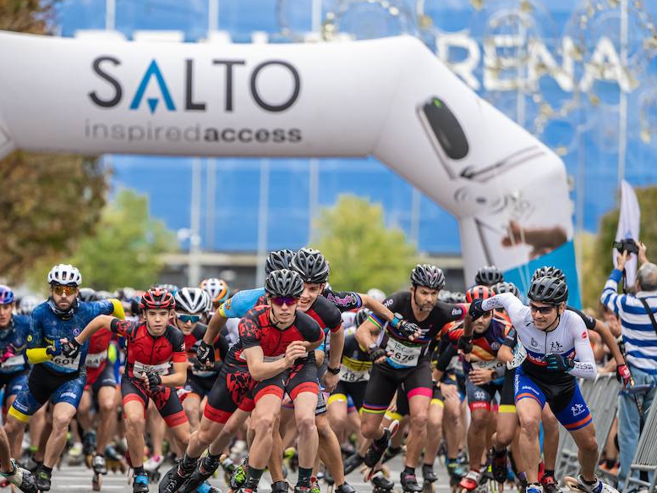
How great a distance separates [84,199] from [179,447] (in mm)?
32893

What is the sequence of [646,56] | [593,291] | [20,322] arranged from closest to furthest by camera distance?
[20,322]
[646,56]
[593,291]

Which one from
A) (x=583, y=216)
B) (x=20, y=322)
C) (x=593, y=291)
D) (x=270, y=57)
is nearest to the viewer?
(x=20, y=322)

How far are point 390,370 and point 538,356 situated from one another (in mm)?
2404

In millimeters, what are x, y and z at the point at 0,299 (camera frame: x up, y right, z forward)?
(-460, -2833, 15026)

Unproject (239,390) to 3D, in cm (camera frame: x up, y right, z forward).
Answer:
(-107, -66, 1299)

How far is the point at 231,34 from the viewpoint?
79104 millimetres

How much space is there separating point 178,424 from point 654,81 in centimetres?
5928

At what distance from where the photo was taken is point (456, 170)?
22.0 m

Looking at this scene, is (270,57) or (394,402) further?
(270,57)

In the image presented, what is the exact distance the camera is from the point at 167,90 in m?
21.7

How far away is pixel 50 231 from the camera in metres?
46.0

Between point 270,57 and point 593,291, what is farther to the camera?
point 593,291

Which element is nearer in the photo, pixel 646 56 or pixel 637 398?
pixel 637 398

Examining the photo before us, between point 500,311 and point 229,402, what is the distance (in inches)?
139

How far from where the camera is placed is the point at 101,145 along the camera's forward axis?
22042mm

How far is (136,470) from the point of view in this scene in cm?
1476

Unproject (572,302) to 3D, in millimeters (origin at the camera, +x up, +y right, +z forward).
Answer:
(-657, 2868, 20750)

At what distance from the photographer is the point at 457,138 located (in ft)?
72.0

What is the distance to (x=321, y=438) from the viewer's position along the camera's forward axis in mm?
13577

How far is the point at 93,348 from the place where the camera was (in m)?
15.9

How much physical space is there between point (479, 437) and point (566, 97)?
6292 cm

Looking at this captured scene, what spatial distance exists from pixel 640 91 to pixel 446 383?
202ft
